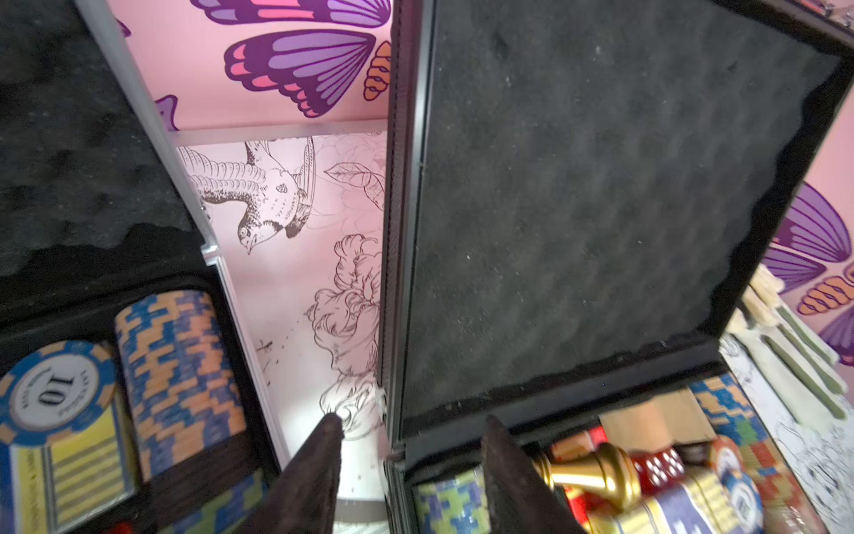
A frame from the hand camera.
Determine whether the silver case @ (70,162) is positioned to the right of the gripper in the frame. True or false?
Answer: False
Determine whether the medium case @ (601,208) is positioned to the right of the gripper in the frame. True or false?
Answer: True
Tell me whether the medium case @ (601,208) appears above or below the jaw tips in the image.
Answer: Above
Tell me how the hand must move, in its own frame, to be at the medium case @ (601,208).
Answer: Right by 3.7 inches; up by 1.7 inches; forward by 3.2 inches
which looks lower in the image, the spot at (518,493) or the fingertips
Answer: The spot at (518,493)
